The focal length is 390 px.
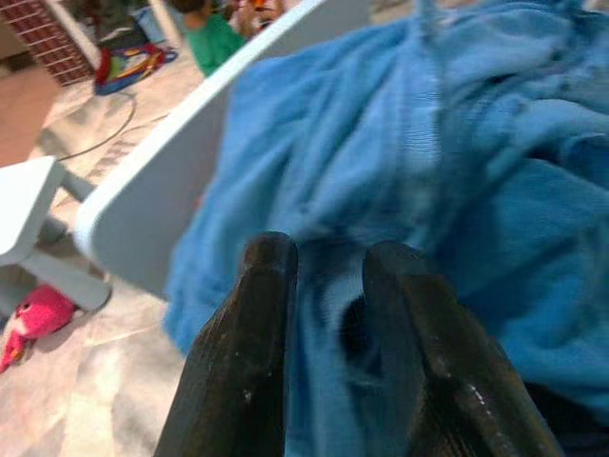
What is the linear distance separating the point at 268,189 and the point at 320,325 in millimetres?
62

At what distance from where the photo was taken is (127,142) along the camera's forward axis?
1.348 metres

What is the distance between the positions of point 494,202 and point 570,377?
0.058 meters

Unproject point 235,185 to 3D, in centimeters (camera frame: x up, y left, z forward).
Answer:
(1.8, 3.0, 15.8)

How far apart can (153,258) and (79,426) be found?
79.6 centimetres

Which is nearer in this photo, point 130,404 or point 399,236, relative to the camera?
point 399,236

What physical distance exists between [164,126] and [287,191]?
0.195 metres

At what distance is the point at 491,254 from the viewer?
11.6cm

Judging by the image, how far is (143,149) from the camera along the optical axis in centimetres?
28.7

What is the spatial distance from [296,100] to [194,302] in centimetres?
9.7

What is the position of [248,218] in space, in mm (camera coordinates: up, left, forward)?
(4, 23, 153)

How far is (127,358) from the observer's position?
0.913 metres

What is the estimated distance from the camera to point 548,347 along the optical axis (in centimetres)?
11.8

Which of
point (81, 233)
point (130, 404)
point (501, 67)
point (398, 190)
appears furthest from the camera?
point (130, 404)

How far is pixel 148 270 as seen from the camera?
0.297m

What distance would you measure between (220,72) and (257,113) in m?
0.166

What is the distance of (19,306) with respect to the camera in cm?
95.4

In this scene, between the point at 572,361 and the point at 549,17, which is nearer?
the point at 572,361

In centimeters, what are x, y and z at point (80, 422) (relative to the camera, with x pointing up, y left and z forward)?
(-43.0, 50.7, 85.9)

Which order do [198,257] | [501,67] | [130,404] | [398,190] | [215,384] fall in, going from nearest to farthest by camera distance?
[215,384], [398,190], [501,67], [198,257], [130,404]

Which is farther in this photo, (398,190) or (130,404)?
(130,404)

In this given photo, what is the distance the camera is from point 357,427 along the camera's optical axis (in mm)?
102

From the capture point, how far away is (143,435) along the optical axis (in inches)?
32.07
